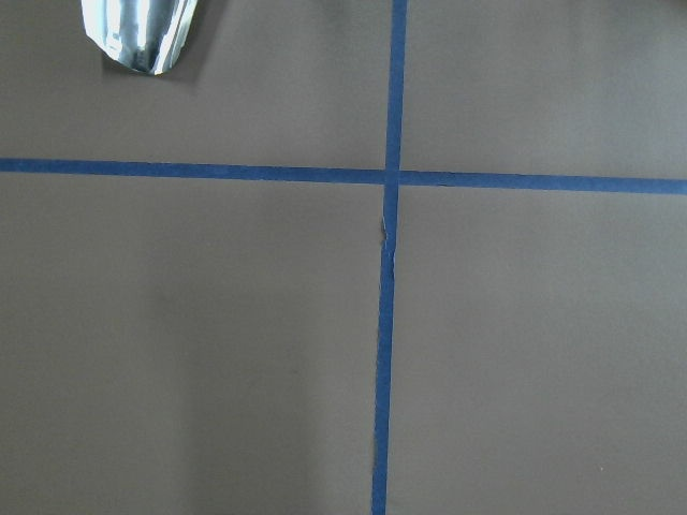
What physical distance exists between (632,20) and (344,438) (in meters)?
0.35

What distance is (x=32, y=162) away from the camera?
0.35 m

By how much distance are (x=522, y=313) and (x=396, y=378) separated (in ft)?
0.32

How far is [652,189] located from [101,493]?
43.6 centimetres

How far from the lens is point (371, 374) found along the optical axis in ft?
1.12

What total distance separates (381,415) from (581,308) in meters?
0.15

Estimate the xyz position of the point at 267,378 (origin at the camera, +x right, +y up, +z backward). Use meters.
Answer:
(-0.054, -0.085, -0.346)

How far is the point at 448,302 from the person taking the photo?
342mm

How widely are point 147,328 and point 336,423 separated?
14.8 cm

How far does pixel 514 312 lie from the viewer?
340 mm

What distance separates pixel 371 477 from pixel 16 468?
9.94 inches

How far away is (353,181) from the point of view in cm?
34.4

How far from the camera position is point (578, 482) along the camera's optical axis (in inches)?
13.28

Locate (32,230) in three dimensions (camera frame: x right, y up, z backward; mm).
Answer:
(-222, 18, -353)

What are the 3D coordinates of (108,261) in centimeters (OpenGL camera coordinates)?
(-16.7, -0.4, -35.1)

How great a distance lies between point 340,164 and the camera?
34.5cm

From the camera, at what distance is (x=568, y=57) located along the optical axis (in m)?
0.34

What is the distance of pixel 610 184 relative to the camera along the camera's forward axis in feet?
1.11
